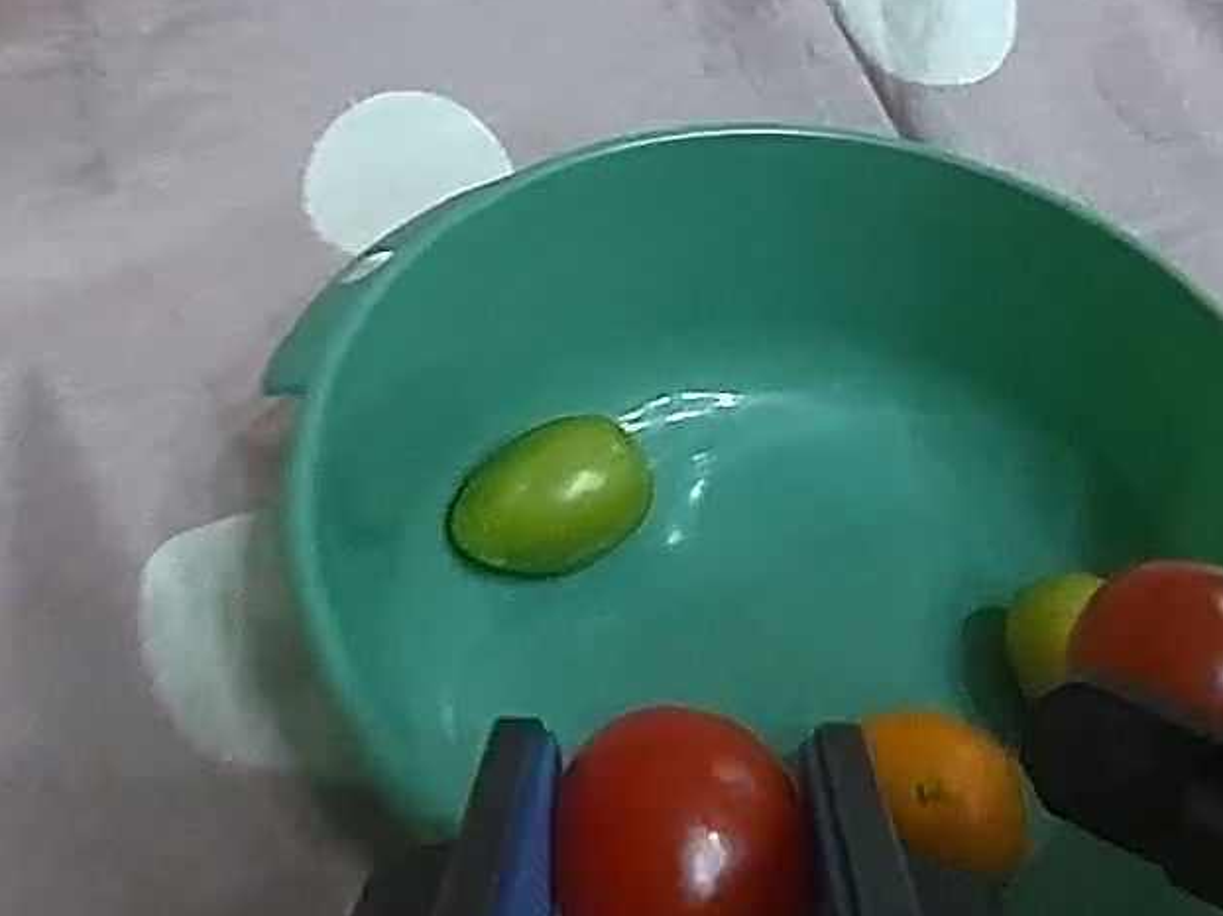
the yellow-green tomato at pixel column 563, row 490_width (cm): 3.2
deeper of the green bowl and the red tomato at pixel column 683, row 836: green bowl
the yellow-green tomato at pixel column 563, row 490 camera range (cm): 26.6
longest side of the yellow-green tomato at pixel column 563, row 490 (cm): 4.7
